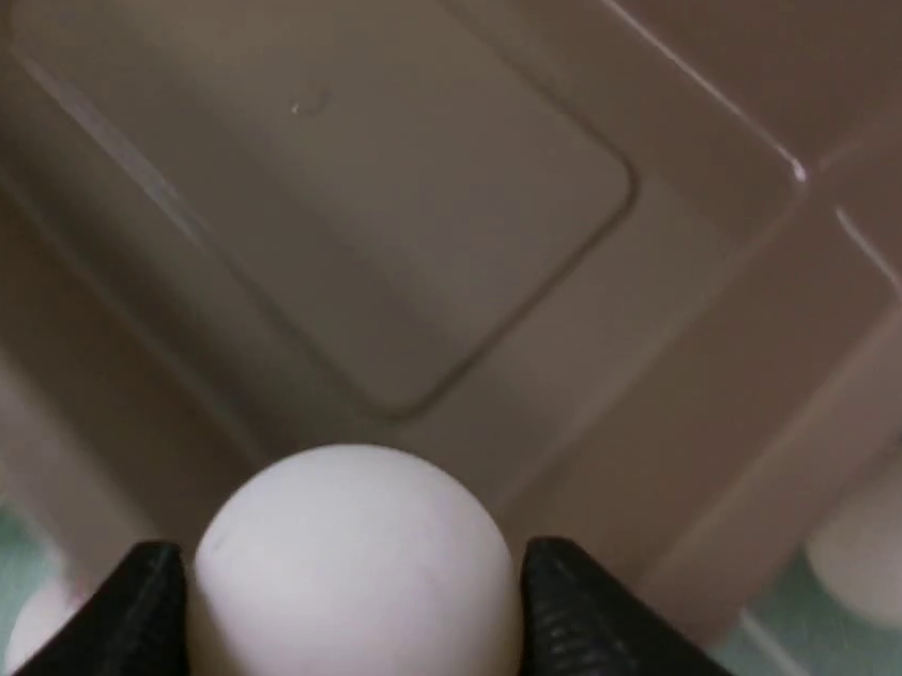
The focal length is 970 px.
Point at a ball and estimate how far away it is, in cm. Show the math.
Position in the image: (353, 582)
Endpoints: (190, 587), (516, 587)
Apparent size = 516 - 190 = 326 px
Actual size: about 3.7 cm
Depth = focal length * actual size / apparent size = 970 * 3.7 / 326 = 11.0 cm
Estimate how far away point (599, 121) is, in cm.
29.9
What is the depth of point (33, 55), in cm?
30.5
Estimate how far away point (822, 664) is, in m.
0.255
